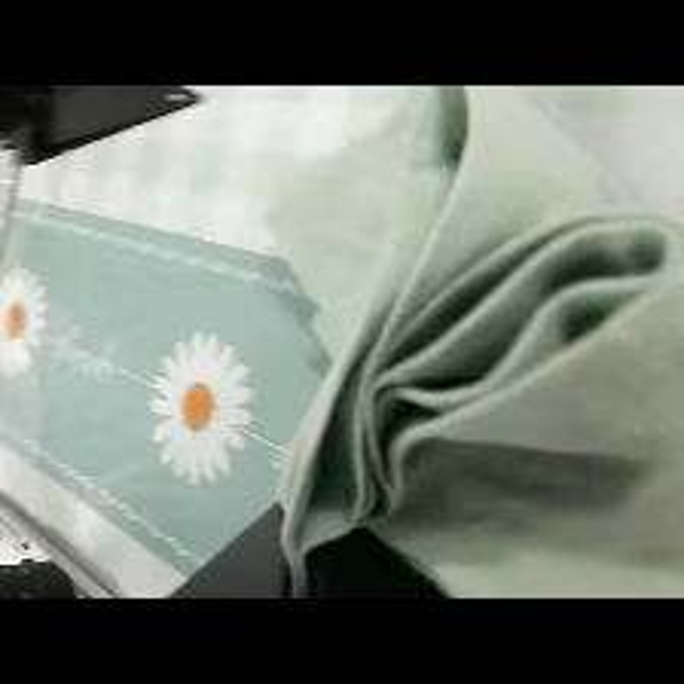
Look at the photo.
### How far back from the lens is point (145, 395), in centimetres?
around 64.1 centimetres

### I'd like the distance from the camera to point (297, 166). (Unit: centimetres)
around 55.2 centimetres

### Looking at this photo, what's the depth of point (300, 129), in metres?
around 0.556 metres

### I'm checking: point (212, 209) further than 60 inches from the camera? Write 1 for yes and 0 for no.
0

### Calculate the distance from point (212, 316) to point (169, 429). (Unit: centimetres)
around 10.7 centimetres

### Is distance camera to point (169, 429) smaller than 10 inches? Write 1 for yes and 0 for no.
0

